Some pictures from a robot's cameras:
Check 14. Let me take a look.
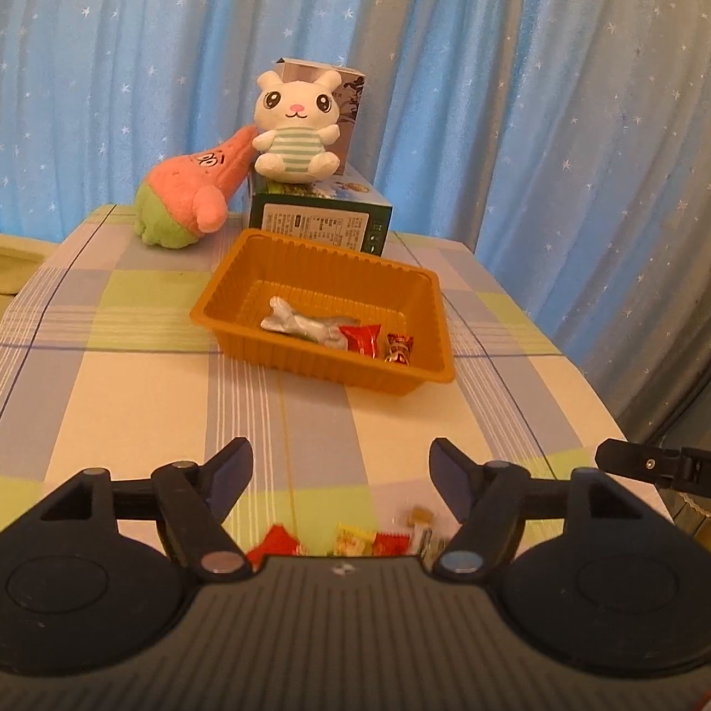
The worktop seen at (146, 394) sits 0.375 metres from the camera.
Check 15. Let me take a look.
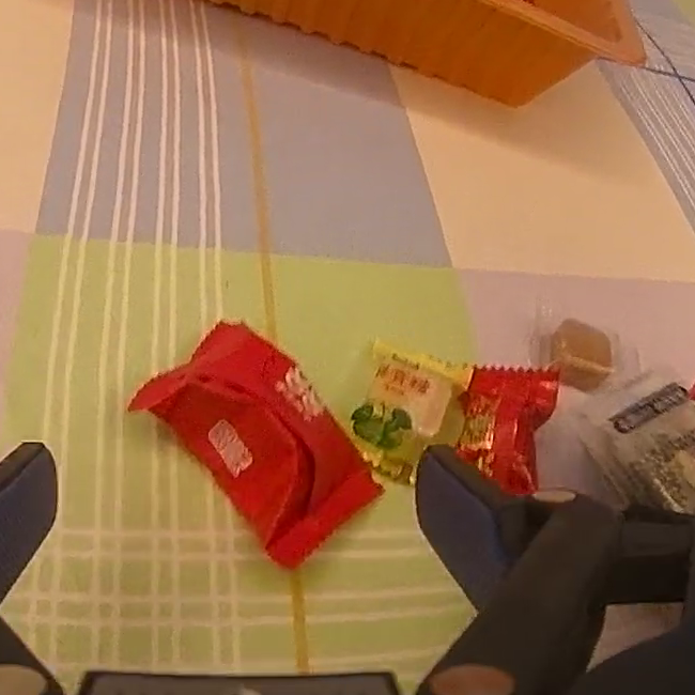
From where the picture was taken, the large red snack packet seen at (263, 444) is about 0.196 metres away.
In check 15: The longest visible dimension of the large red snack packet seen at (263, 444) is 0.060 metres.
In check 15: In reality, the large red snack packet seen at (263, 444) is 0.034 metres wide.
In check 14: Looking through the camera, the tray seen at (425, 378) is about 0.396 metres away.
